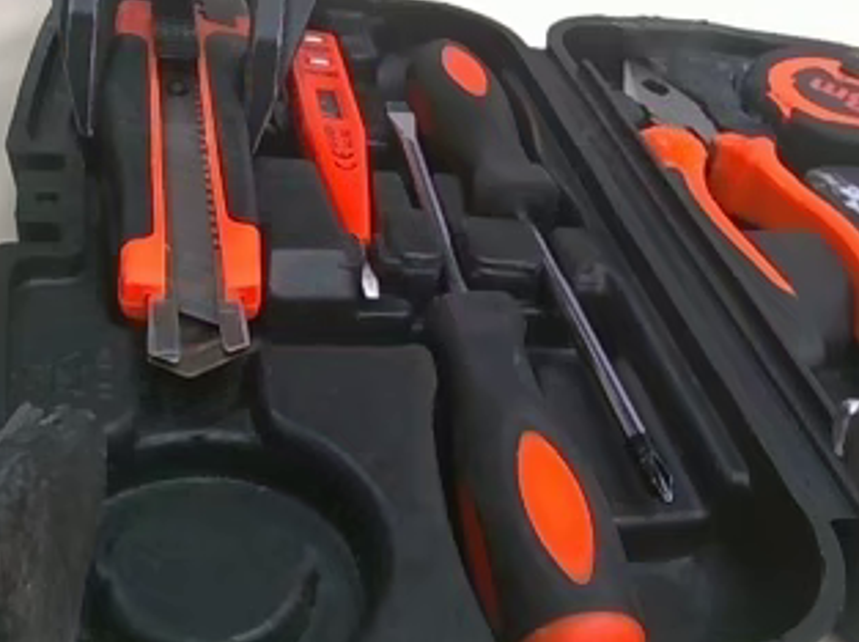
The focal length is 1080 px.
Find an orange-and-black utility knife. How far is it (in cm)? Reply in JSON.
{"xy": [174, 116], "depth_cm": 25.3}
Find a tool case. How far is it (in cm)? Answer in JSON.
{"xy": [284, 610], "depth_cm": 17.4}
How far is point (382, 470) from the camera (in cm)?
19.6
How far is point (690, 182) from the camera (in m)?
0.287
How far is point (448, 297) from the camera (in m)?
0.231
